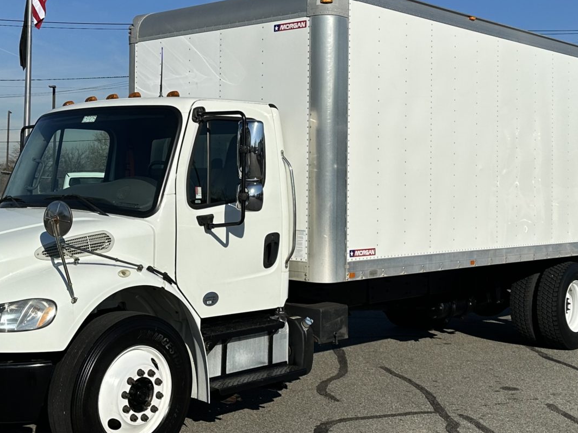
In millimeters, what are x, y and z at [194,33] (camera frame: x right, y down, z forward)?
(-813, -1568, 7225)

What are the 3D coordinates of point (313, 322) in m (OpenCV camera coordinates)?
(0.18, 0.80, 6.56)

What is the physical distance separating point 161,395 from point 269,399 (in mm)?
1904

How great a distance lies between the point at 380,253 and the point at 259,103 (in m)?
1.59

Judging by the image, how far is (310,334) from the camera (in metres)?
6.48

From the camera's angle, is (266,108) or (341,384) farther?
(341,384)

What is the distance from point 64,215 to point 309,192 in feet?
7.27

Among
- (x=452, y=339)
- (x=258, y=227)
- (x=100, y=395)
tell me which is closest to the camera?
(x=100, y=395)

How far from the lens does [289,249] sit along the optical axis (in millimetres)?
6413

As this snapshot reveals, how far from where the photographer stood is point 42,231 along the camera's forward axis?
5184 millimetres

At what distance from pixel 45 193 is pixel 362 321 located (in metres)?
6.24

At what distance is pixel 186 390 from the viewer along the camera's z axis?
5.51 meters

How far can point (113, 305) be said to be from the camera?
540cm

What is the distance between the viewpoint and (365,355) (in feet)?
29.7

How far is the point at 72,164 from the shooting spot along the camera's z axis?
6084 mm

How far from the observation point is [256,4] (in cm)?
674

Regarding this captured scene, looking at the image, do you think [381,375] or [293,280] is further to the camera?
[381,375]

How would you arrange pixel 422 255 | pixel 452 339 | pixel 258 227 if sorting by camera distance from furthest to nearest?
pixel 452 339, pixel 422 255, pixel 258 227

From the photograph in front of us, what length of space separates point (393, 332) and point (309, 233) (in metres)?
4.41

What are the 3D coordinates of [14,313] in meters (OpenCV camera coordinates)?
(-1.54, 0.54, 4.84)

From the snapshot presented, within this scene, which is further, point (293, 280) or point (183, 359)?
point (293, 280)

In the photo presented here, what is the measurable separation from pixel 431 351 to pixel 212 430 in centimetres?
375

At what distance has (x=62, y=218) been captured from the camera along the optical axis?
4697 millimetres
